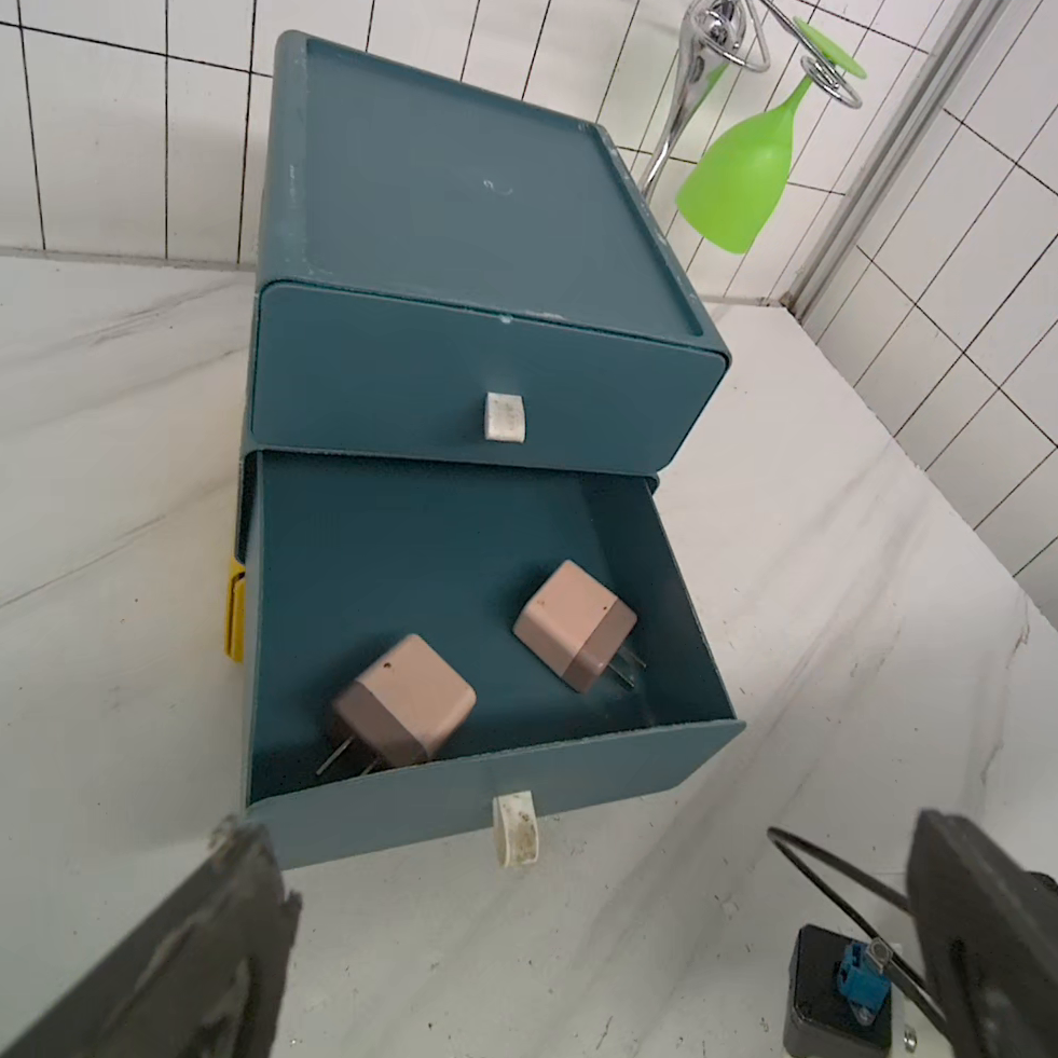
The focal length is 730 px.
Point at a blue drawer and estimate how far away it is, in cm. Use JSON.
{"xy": [465, 257], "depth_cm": 29.0}
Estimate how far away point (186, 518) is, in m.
0.408
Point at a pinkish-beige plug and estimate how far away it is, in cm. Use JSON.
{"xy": [573, 626], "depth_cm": 38.5}
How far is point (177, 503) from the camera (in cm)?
41.3
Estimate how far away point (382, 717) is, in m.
0.317
